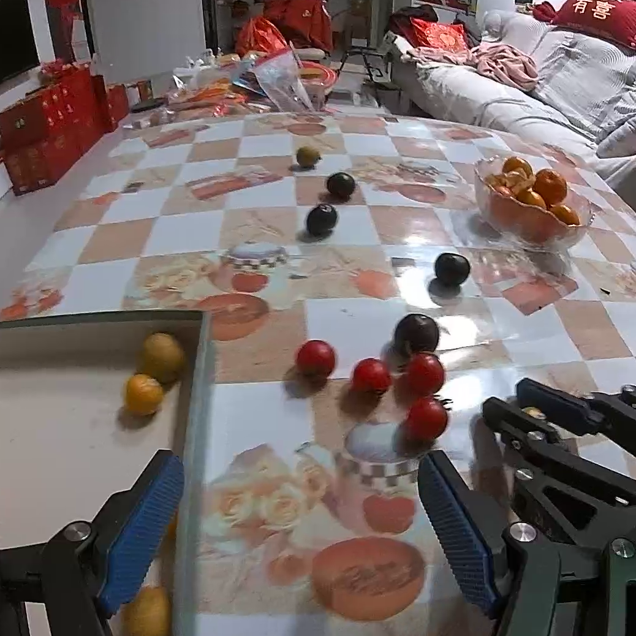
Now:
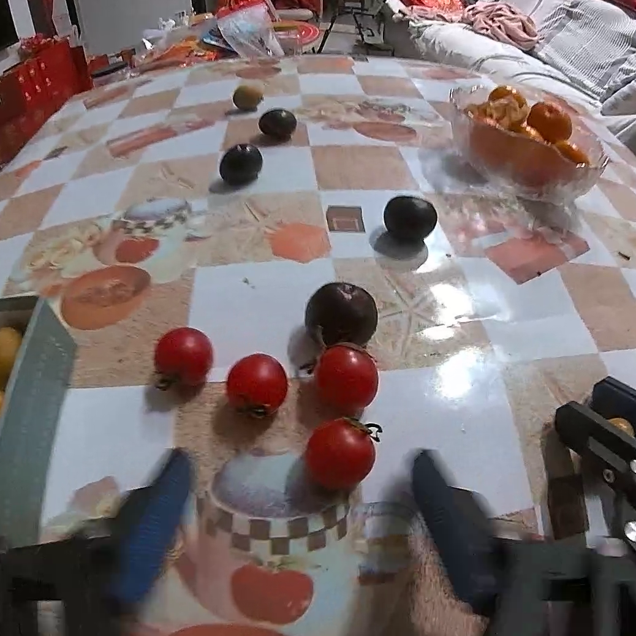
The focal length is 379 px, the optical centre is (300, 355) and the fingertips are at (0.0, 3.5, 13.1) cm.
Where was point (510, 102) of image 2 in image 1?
[520, 173]
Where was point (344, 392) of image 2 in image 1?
[427, 383]
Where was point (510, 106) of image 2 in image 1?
[520, 177]
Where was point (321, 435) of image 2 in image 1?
[417, 409]
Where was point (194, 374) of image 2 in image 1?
[326, 372]
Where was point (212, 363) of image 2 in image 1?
[336, 365]
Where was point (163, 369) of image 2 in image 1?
[303, 369]
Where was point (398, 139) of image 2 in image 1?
[432, 200]
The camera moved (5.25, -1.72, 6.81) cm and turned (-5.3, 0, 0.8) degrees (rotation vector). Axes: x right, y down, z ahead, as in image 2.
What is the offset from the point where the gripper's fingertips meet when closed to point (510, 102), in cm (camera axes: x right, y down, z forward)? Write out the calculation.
In image 1: (520, 173)
Lens distortion: too large to triangulate
Depth by eye ≈ 19.3 cm
Right of the camera ≈ 14.9 cm
Down from the camera ≈ -17.9 cm
Offset = (right, down, depth) − fingertips = (14.9, -17.9, 19.3) − (0.0, 3.5, 13.1) = (14.9, -21.4, 6.2) cm
Between the fingers? no
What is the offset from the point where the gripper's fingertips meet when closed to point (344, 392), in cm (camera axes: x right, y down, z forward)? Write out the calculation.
In image 1: (427, 383)
Lens distortion: too large to triangulate
Depth by eye ≈ 12.3 cm
Right of the camera = (x − centre x) × depth / focal length = (344 − 300) × 12.3 / 379 = 1.4 cm
Down from the camera = (y − centre y) × depth / focal length = (392 − 355) × 12.3 / 379 = 1.2 cm
Offset = (right, down, depth) − fingertips = (1.4, 1.2, 12.3) − (0.0, 3.5, 13.1) = (1.4, -2.3, -0.8) cm
Between the fingers? no
